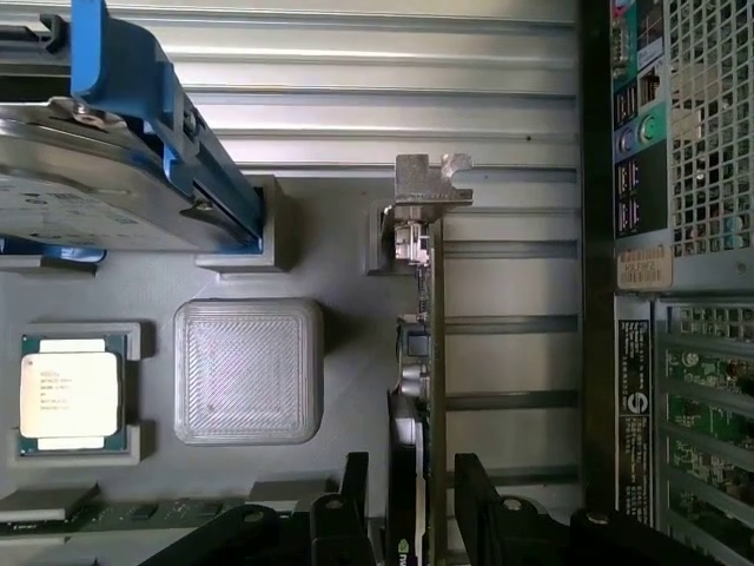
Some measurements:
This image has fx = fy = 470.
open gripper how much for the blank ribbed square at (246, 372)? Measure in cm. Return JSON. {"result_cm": 2.8}
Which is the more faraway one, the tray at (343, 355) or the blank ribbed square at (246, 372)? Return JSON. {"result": "tray"}
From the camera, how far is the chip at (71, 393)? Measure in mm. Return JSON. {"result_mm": 204}
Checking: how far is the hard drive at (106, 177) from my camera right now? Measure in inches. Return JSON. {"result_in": 4.1}
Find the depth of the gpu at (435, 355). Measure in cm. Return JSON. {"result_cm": 15.3}
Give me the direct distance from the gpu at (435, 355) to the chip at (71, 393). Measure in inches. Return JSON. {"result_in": 6.5}
